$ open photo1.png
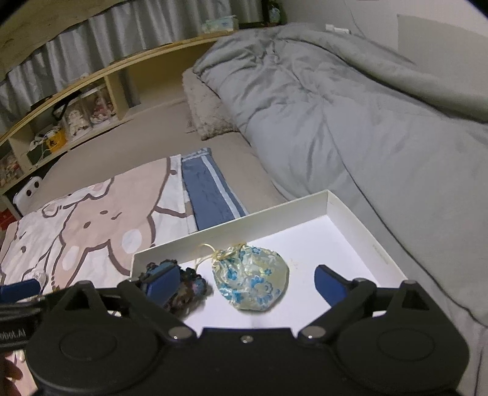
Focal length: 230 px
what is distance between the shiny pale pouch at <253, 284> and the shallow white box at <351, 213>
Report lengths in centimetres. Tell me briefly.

approx 15.5cm

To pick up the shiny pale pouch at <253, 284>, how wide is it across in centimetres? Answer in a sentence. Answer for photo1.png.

That'd be about 9.2cm.

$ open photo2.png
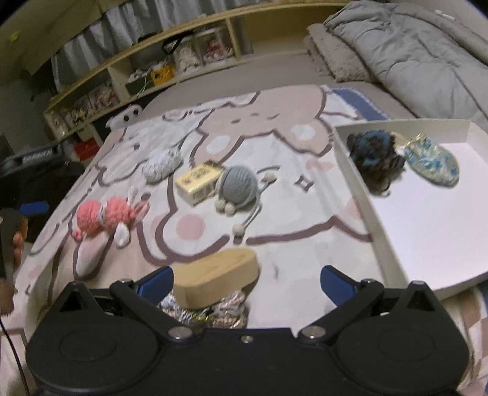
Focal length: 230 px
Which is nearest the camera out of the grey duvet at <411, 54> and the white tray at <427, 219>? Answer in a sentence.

Pretty sure it's the white tray.

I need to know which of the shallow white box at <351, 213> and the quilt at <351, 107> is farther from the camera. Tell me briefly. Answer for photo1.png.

the quilt

